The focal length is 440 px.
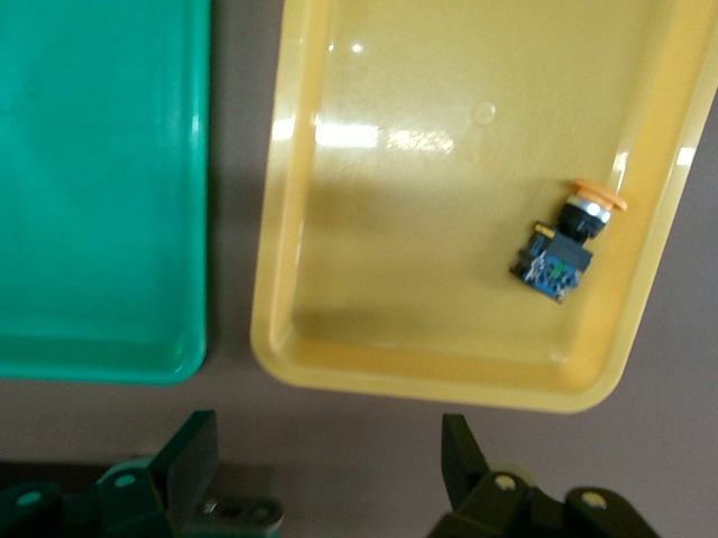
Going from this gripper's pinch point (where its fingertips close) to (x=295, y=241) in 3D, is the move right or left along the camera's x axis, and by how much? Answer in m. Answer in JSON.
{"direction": "left", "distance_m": 0.034}

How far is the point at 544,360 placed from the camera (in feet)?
1.101

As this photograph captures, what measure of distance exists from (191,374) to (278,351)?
63 millimetres

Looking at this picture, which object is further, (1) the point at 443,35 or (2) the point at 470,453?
(1) the point at 443,35

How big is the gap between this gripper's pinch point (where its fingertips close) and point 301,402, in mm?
175

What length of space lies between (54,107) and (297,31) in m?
0.161

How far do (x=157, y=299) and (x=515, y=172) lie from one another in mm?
263

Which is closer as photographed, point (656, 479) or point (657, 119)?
point (657, 119)

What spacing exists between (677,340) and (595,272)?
0.097m

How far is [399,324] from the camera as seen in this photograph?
32.0cm

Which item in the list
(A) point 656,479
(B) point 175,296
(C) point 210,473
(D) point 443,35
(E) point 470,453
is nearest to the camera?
(E) point 470,453

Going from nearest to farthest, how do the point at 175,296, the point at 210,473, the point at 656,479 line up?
the point at 210,473, the point at 175,296, the point at 656,479

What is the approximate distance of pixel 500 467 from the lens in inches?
14.08

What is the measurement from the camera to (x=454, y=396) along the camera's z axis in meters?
0.310

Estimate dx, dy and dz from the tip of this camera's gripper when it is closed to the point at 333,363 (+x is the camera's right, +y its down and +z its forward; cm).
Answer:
(-0.9, 0.5, 13.9)

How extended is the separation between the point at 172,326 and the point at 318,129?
0.561 feet

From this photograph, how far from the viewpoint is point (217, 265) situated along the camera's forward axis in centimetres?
30.0

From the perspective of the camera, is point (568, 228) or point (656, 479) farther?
point (656, 479)

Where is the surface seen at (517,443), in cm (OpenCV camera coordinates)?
(12.7, 14.1, 35.3)

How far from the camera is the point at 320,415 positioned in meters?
0.334

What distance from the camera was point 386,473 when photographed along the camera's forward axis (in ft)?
1.151

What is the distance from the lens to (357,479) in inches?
13.79

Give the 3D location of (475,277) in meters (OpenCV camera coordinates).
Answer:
(0.082, 0.005, 0.315)

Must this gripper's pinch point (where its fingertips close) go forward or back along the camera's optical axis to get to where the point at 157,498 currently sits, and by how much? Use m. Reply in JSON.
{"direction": "back", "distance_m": 0.060}

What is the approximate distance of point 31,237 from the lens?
0.934 ft

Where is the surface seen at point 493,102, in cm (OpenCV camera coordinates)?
(8.6, -11.1, 28.5)

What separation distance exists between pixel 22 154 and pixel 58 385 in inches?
6.39
